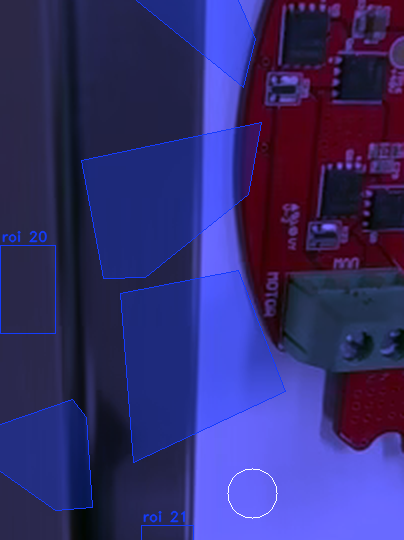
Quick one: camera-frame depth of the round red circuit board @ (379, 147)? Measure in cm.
roughly 12.0 cm
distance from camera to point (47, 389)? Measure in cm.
roughly 10.9 cm
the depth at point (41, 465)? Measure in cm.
roughly 11.2 cm
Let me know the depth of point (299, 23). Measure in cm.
roughly 11.0 cm
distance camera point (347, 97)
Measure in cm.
roughly 11.6 cm
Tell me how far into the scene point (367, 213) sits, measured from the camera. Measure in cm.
roughly 12.2 cm
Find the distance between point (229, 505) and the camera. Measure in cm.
roughly 13.0 cm
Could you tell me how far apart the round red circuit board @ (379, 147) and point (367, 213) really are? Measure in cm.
roughly 1.0 cm
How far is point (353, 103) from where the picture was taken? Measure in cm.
roughly 11.6 cm
